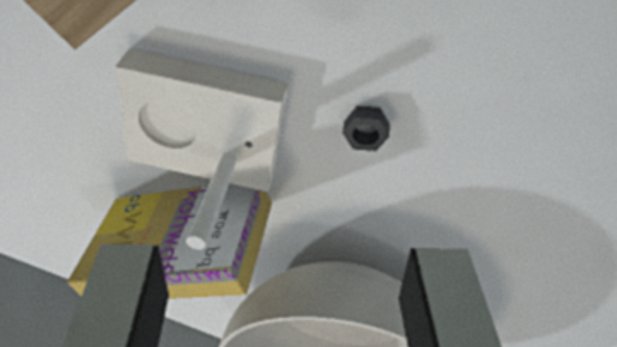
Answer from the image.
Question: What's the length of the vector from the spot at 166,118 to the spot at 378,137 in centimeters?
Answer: 10.4

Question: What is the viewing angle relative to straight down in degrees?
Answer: 44

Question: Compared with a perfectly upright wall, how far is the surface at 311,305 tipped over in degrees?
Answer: 3

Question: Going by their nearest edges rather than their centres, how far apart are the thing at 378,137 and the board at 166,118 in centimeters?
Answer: 3.0

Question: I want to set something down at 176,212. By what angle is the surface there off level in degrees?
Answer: 90

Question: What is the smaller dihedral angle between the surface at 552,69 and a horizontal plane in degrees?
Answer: 0

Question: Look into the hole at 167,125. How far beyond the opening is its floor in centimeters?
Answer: 0.3

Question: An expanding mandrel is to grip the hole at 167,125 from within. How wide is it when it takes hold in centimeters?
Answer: 3.0

